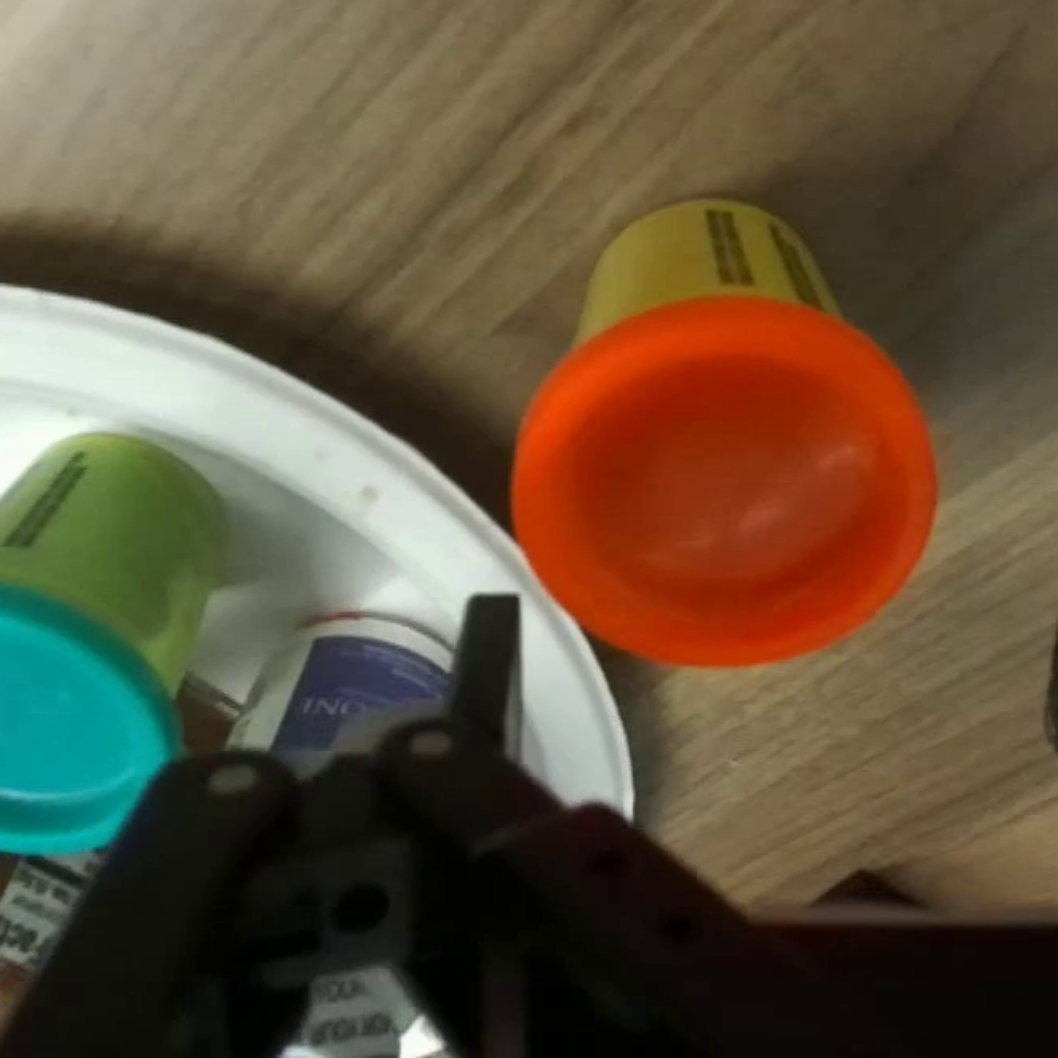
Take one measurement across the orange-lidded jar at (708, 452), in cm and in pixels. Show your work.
True span ≈ 4.9 cm
Edge pixels: (539, 578), (866, 335)
Span in the image = √((866 − 539)² + (578 − 335)²) = 407 px
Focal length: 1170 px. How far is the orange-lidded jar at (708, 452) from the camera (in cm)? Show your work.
Depth = focal length × true span / span in the image = 1170 × 4.9 / 407 = 14.1 cm
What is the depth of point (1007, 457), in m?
0.199
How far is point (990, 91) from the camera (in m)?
0.164
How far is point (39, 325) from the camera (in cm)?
17.3
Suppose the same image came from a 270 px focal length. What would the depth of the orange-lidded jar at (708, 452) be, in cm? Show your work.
Depth = focal length × true span / span in the image = 270 × 4.9 / 407 = 3.3 cm
